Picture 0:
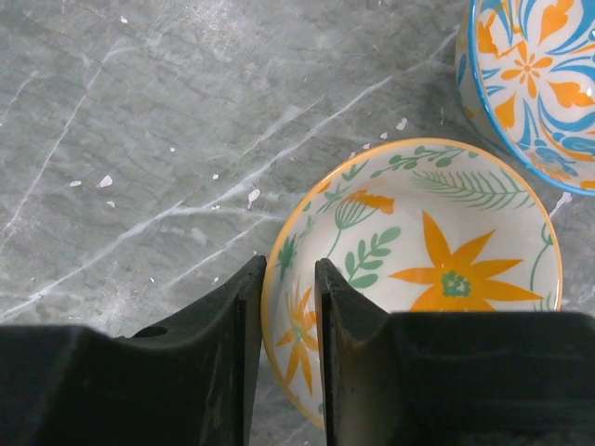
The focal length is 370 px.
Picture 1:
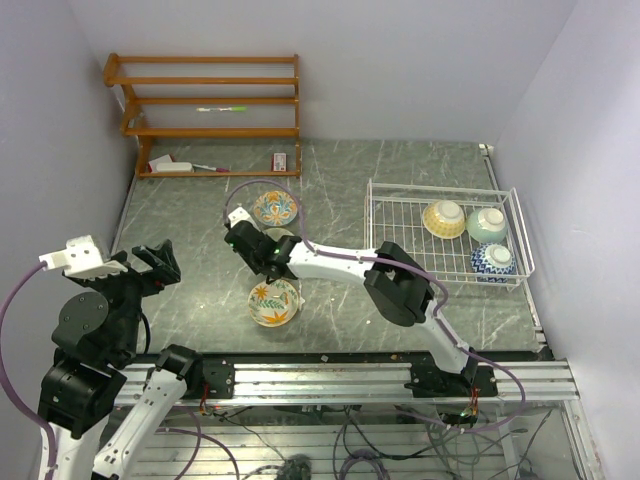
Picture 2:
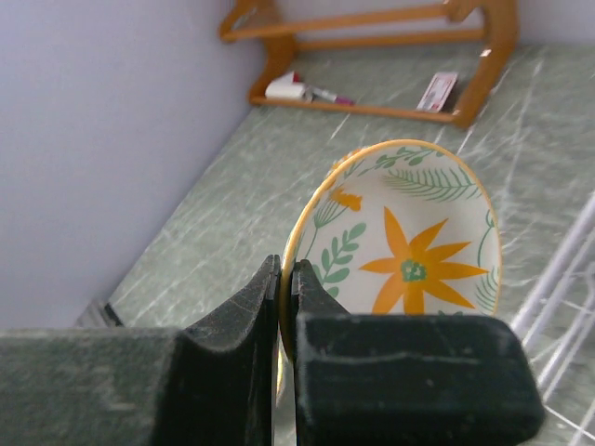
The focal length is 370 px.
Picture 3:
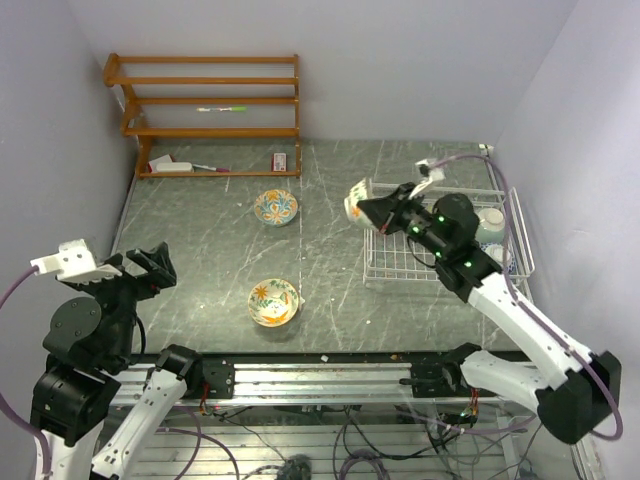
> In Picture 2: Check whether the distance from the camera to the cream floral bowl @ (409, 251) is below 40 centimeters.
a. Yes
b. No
a. Yes
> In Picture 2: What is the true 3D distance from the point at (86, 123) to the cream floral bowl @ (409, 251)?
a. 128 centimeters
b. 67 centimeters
b. 67 centimeters
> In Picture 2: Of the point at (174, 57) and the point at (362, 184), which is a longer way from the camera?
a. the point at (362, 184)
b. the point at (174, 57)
b. the point at (174, 57)
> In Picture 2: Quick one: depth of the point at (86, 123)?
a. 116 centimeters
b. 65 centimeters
b. 65 centimeters
